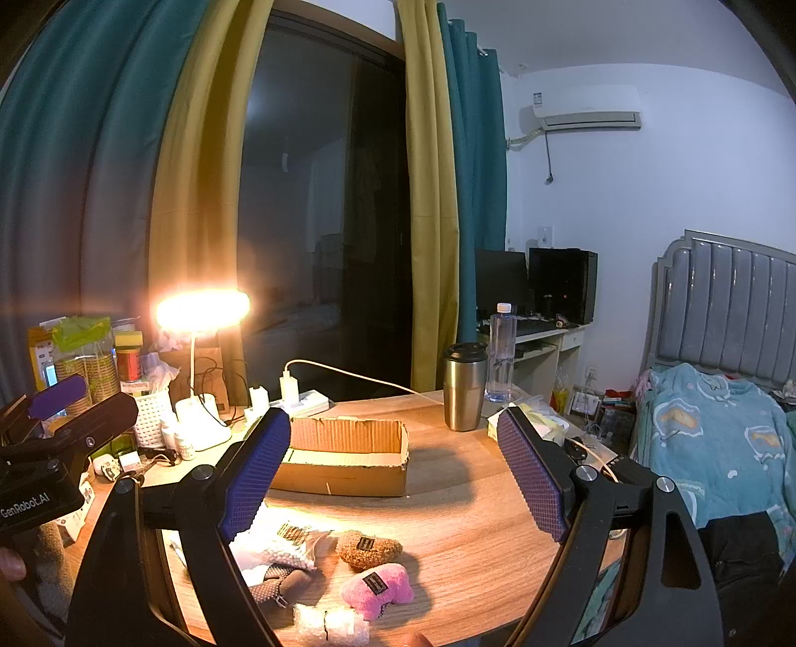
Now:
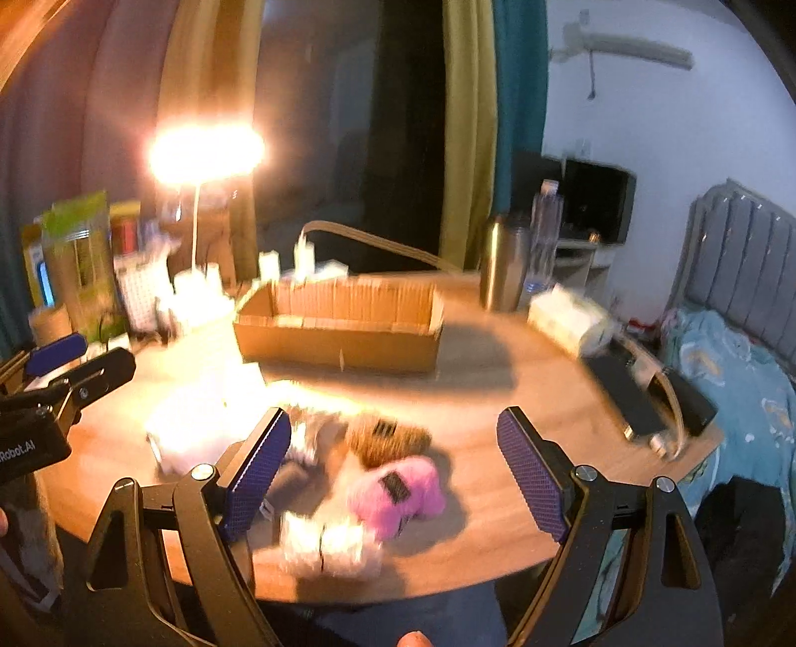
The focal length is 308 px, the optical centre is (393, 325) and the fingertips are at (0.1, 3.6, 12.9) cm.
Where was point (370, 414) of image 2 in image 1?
[354, 532]
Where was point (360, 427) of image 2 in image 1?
[347, 542]
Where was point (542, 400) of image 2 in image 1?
[497, 508]
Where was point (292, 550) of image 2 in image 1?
[304, 627]
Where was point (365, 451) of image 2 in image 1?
[352, 559]
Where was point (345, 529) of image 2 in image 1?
[341, 612]
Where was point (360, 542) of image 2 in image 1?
[352, 620]
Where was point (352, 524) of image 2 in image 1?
[346, 609]
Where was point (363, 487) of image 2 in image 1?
[352, 585]
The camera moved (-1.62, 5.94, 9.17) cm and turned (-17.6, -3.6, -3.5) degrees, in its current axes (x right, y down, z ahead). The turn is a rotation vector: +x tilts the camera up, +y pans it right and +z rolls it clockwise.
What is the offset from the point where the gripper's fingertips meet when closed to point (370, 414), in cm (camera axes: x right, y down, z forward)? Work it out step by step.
Same point in image 1: (354, 532)
Lens distortion: too large to triangulate
Estimated depth ≈ 27.6 cm
Right of the camera ≈ -2.1 cm
Down from the camera ≈ 8.2 cm
Offset = (right, down, depth) - fingertips = (-2.1, 8.2, 27.6) - (0.1, 3.6, 12.9) = (-2.2, 4.6, 14.7) cm
Between the fingers? no
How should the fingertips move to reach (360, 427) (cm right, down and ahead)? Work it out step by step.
Same point in image 1: (347, 542)
Lens distortion: too large to triangulate
Estimated depth ≈ 25.6 cm
Right of the camera ≈ -2.9 cm
Down from the camera ≈ 8.9 cm
Offset = (right, down, depth) - fingertips = (-2.9, 8.9, 25.6) - (0.1, 3.6, 12.9) = (-3.0, 5.3, 12.7) cm
Between the fingers? no
